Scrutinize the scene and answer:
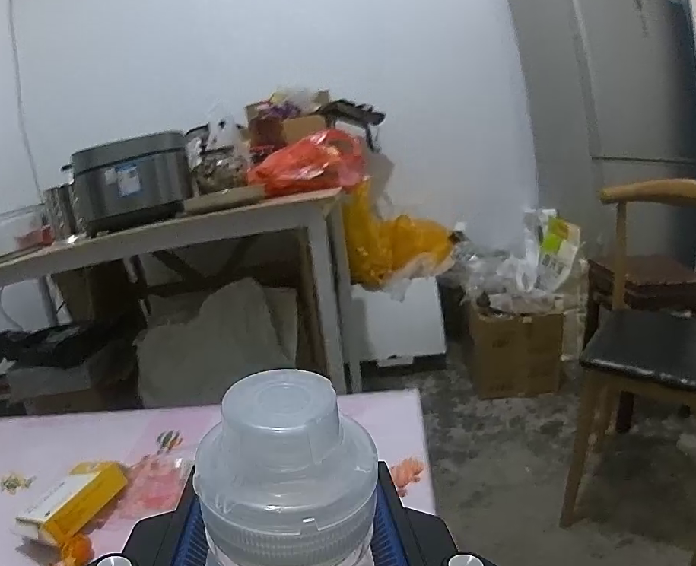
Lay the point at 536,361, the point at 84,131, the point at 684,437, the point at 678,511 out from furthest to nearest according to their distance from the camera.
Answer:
the point at 84,131 → the point at 536,361 → the point at 684,437 → the point at 678,511

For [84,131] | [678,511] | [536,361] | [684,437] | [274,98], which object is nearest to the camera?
[678,511]

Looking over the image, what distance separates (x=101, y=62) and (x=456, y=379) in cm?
216.6

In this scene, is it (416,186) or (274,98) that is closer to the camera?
(274,98)

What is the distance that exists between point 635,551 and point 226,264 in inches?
65.35

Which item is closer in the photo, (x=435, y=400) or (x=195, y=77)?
(x=435, y=400)

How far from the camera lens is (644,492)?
0.89 m

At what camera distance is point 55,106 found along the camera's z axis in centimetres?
197.4

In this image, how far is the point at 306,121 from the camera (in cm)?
158.3

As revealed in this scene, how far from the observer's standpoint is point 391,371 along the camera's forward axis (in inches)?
66.77

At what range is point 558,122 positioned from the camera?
1668mm

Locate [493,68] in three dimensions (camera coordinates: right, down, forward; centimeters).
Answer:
(66.5, -98.4, 189.4)

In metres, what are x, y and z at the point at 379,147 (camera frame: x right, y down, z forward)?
(0.148, -0.596, 2.010)

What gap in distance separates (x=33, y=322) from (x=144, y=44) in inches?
54.67

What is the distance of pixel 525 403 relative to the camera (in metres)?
1.37

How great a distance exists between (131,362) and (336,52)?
1.53 metres

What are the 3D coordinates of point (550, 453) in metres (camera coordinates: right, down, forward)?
(0.549, 0.424, 1.106)

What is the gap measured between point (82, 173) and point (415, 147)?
146.4 centimetres

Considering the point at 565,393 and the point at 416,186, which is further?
the point at 416,186

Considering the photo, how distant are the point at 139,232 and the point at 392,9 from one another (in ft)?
5.37

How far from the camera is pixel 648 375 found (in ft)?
2.25

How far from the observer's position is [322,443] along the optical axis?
8.2 cm

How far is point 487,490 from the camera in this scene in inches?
39.63
